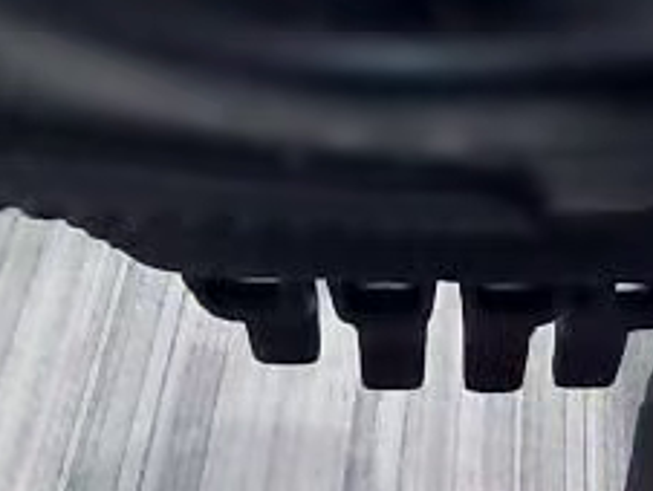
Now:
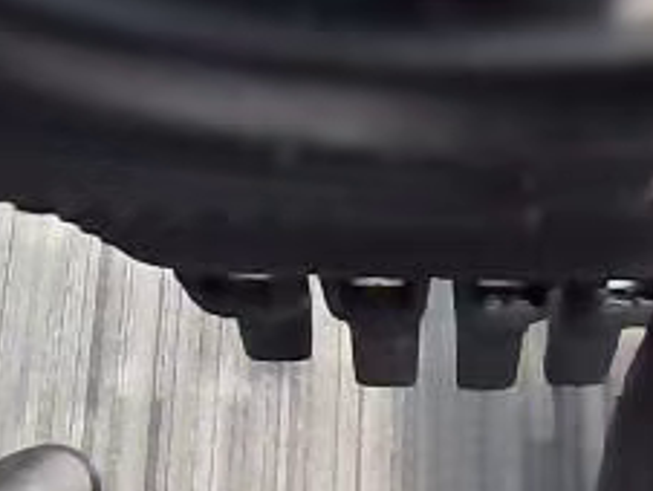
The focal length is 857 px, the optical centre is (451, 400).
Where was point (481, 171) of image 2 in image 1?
on the gripper
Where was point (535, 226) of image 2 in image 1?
on the gripper
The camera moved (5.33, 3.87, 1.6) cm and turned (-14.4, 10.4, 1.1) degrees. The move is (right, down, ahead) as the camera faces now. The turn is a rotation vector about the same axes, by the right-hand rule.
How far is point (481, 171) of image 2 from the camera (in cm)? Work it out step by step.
Match in image 1: it moves with the camera, so can't triangulate
Estimated depth ≈ 5.8 cm
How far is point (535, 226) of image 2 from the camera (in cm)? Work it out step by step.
Match in image 1: it moves with the camera, so can't triangulate
Estimated depth ≈ 7.0 cm
